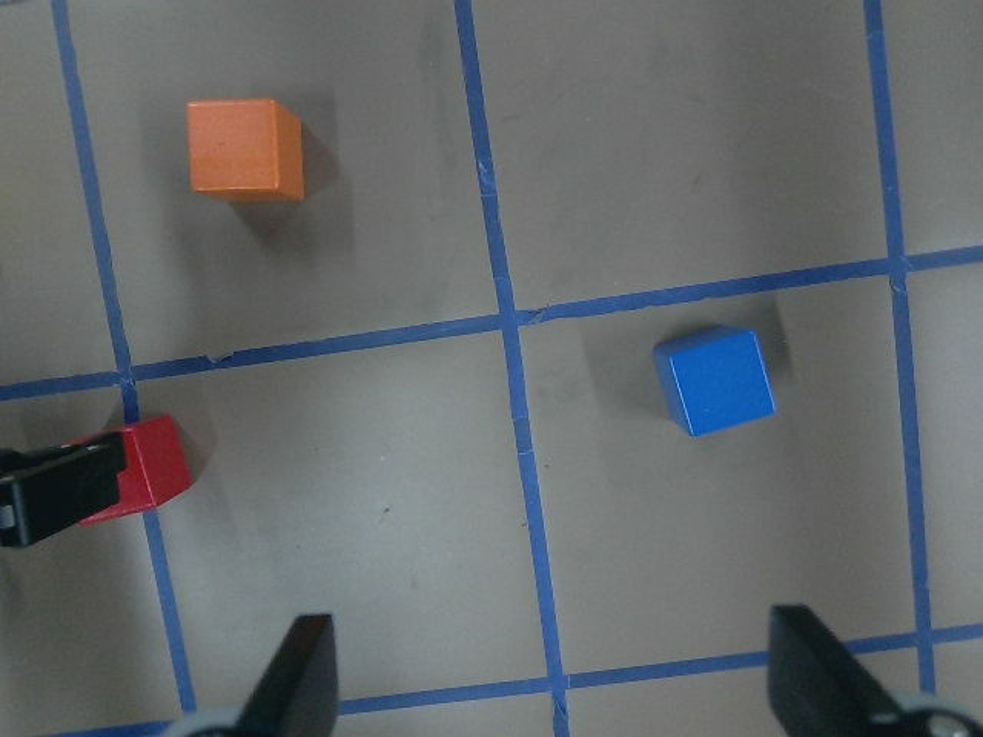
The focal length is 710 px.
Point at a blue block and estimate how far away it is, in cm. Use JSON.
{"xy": [711, 369], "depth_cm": 39.2}
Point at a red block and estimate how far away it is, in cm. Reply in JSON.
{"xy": [155, 476], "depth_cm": 41.6}
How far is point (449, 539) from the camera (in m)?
0.457
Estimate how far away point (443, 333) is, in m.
0.443
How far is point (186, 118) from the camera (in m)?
0.434
